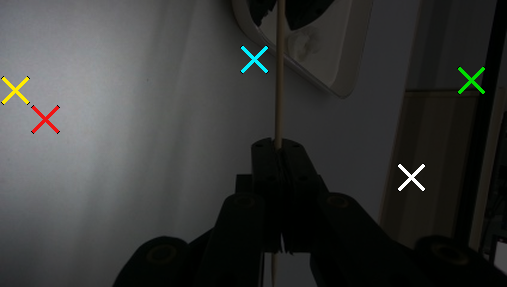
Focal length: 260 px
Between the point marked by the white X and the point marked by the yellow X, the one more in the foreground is the point marked by the yellow X.
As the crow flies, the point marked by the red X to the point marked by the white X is 56.8 in.
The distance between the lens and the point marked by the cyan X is 6.4 in.
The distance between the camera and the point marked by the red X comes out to 3.5 in.
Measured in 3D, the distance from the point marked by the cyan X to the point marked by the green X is 55.3 in.
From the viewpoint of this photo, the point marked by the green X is 45.2 in away.
